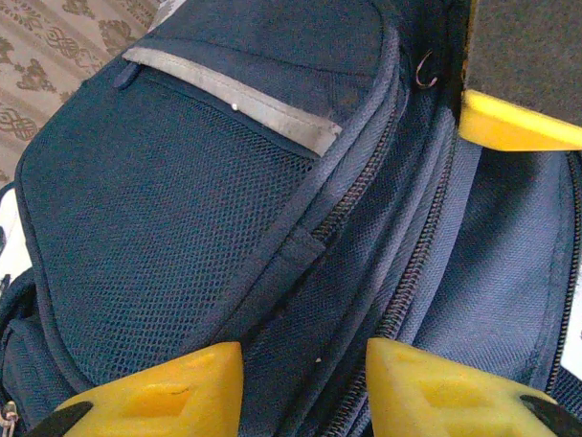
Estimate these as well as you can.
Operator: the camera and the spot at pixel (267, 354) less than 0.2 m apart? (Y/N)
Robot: Y.
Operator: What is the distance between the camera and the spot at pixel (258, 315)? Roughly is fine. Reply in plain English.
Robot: Estimated at 0.09 m.
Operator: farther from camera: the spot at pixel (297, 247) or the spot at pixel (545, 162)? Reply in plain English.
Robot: The more distant is the spot at pixel (545, 162).
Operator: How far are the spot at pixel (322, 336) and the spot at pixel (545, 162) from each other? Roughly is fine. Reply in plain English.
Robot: 0.08 m or so.
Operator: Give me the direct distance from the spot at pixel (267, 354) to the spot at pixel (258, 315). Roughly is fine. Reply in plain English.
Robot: It's about 0.01 m.
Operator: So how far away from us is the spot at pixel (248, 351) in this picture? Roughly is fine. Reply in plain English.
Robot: Looks like 0.09 m.
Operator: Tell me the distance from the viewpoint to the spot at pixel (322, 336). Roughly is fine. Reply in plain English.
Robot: It's 0.09 m away.
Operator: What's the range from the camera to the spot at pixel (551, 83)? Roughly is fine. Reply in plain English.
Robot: Roughly 0.08 m.
